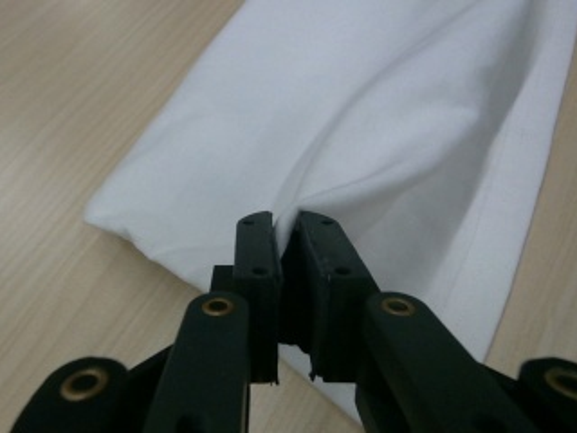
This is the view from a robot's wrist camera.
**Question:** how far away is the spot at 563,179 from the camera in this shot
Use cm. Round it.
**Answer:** 18 cm

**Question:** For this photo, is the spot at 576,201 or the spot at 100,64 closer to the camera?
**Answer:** the spot at 576,201

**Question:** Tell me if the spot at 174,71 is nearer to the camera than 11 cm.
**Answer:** no

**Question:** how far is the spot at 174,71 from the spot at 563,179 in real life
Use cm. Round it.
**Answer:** 22 cm

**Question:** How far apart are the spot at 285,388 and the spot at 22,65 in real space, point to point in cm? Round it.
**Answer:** 30 cm

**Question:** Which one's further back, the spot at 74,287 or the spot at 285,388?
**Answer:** the spot at 74,287

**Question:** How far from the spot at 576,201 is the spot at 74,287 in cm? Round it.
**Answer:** 23 cm

